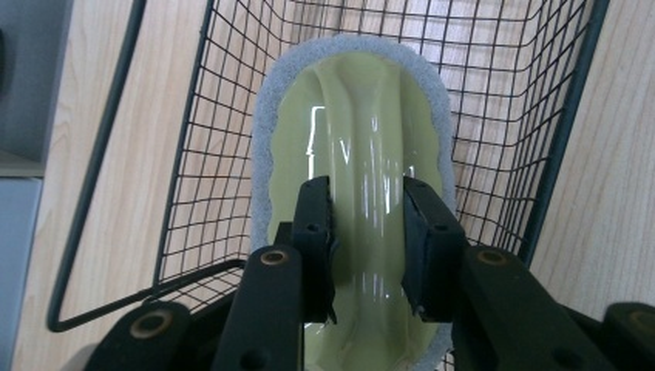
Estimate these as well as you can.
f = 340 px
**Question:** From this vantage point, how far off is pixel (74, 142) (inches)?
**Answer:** about 11.6 in

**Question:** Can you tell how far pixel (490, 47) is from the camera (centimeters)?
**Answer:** about 18.0 cm

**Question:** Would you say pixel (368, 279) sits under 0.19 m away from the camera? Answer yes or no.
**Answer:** yes

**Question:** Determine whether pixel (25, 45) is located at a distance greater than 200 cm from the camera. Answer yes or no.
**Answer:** no

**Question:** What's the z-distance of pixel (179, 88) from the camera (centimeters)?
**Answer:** about 25.4 cm

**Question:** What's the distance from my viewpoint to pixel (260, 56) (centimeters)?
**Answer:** about 22.9 cm

